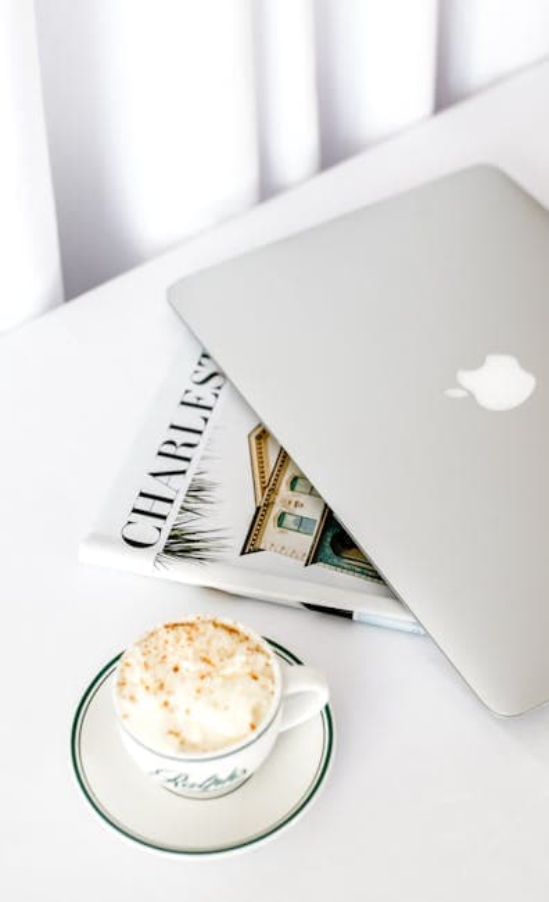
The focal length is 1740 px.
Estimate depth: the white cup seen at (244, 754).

approximately 92.5 cm

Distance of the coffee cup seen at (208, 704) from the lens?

approximately 92.8 cm

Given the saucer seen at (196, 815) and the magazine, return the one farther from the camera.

the magazine

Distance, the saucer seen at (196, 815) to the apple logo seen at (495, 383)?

approximately 37.0 cm

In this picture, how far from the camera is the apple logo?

approximately 115.7 cm

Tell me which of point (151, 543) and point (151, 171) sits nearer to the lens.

point (151, 543)

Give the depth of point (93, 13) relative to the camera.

approximately 129.8 cm

